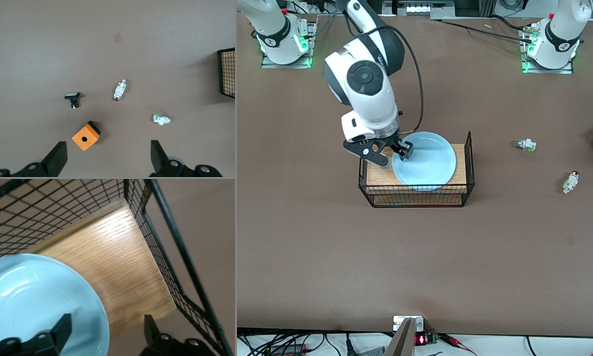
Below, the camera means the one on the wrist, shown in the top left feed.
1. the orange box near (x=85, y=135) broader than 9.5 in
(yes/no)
no
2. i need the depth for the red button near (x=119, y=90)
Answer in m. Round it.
The red button near (x=119, y=90) sits about 0.52 m away.
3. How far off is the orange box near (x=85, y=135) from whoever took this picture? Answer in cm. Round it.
Roughly 54 cm from the viewpoint.
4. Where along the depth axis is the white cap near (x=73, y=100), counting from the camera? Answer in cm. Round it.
The white cap near (x=73, y=100) sits about 56 cm away.
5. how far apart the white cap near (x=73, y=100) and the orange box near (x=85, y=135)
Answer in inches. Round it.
About 6 in.
